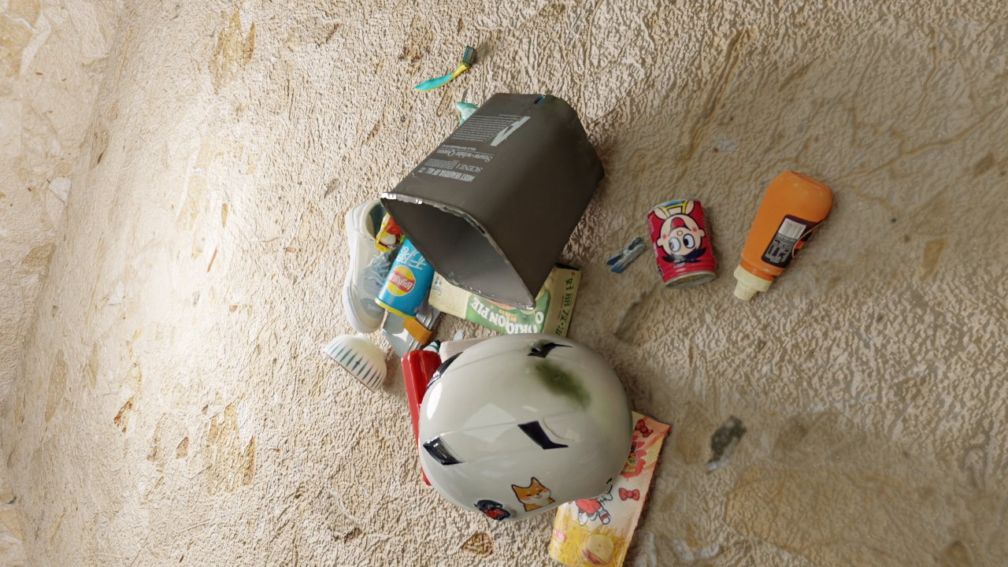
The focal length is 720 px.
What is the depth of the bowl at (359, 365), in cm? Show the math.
Endpoints: (327, 344), (381, 388)
Physical size ≈ 12.0 cm
Size in the image = √((381 − 327)² + (388 − 344)²) = 70 px
Depth = focal length × physical size ÷ size in the image = 720 × 12.0 ÷ 70 = 123.4 cm
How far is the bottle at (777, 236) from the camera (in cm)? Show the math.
Endpoints: (823, 183), (734, 295)
Physical size ≈ 15.5 cm
Size in the image = √((823 − 734)² + (295 − 183)²) = 143 px
Depth = focal length × physical size ÷ size in the image = 720 × 15.5 ÷ 143 = 78.0 cm
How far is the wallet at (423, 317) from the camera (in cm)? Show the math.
Endpoints: (384, 339), (443, 313)
Physical size ≈ 10.6 cm
Size in the image = √((443 − 384)² + (339 − 313)²) = 64 px
Depth = focal length × physical size ÷ size in the image = 720 × 10.6 ÷ 64 = 119.2 cm
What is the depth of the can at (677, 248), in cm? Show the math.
Endpoints: (672, 200), (691, 286)
Physical size ≈ 10.4 cm
Size in the image = √((691 − 672)² + (286 − 200)²) = 88 px
Depth = focal length × physical size ÷ size in the image = 720 × 10.4 ÷ 88 = 85.1 cm
